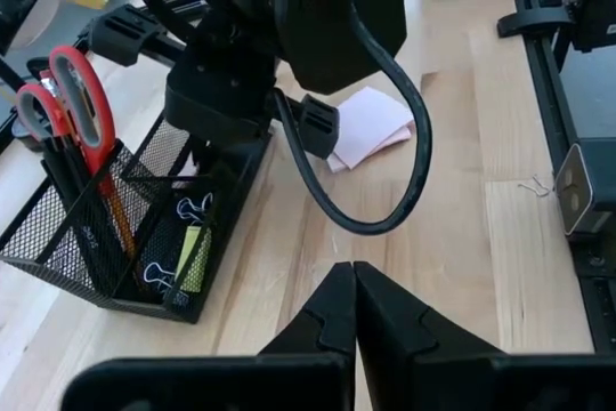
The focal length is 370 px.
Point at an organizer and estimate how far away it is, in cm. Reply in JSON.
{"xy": [55, 239], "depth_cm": 25.1}
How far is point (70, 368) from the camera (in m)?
0.29
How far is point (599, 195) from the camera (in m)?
0.19
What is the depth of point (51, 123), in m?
0.26
